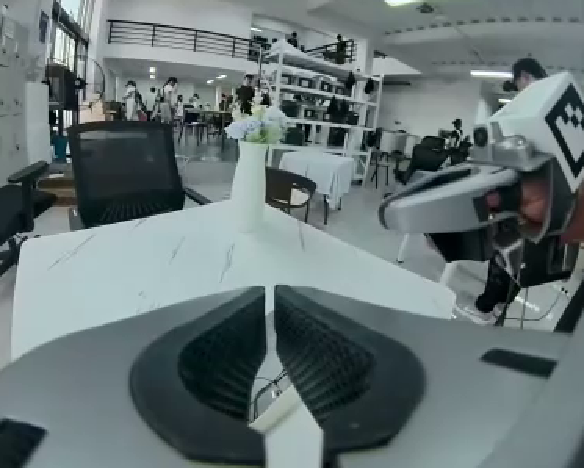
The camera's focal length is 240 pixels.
Find the distance between the spot at pixel (154, 151) and the camera.
0.945 m

Is the spot at pixel (215, 121) further away from the camera than the spot at pixel (138, 201)? (yes/no)
yes

Which is more close to camera, the spot at pixel (468, 194) or the spot at pixel (473, 163)?
the spot at pixel (468, 194)

The spot at pixel (332, 274) and the spot at pixel (462, 241): which of them is farther from the lens?
the spot at pixel (332, 274)

